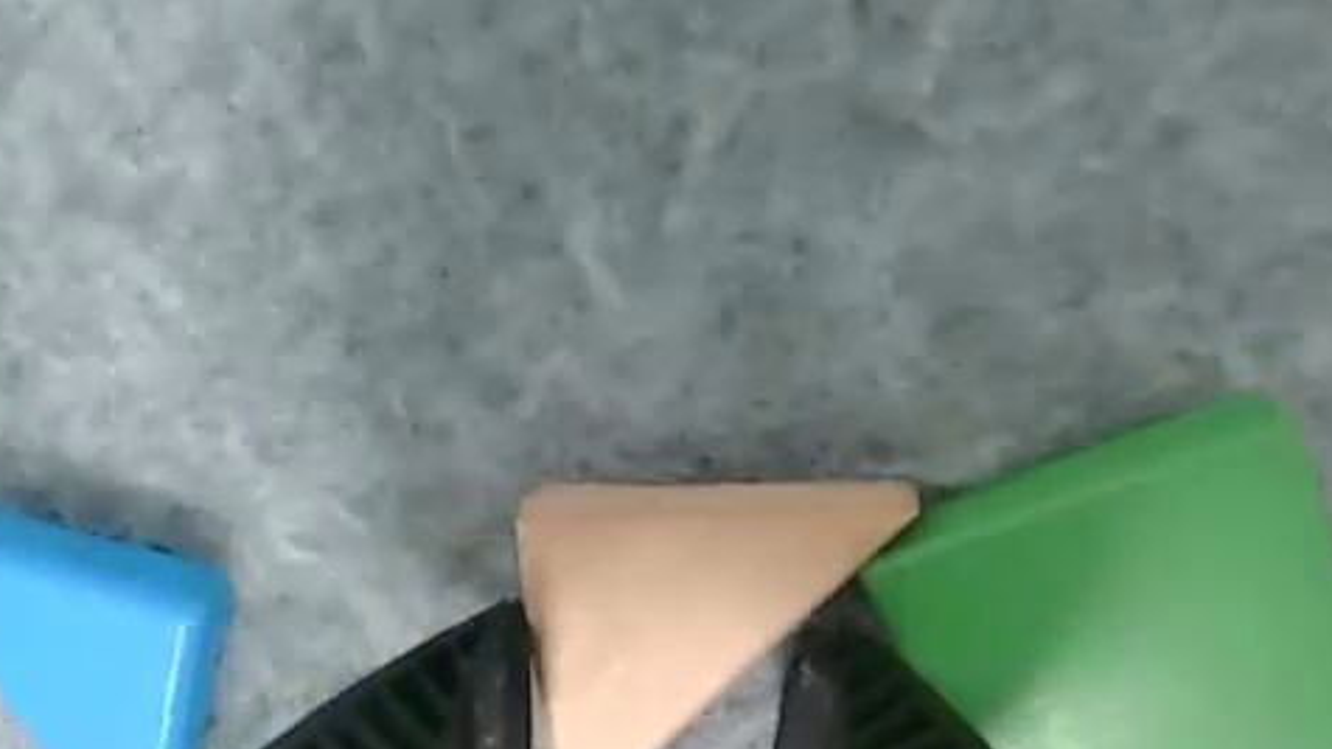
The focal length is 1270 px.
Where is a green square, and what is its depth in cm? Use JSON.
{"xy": [1134, 629], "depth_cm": 10.7}
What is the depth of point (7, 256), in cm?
12.2
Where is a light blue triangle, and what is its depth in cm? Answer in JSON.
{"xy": [85, 629], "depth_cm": 12.3}
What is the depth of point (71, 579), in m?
0.122
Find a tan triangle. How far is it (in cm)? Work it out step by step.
Pixel: (671, 618)
Edge pixels: (578, 483), (744, 666)
Size in pixels = sqrt((744 - 578)^2 + (666 - 483)^2) = 247 px
Physical size ≈ 2.2 cm
Distance = focal length * physical size / size in pixels = 1270 * 2.2 / 247 = 11.3 cm
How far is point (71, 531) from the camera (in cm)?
12.8
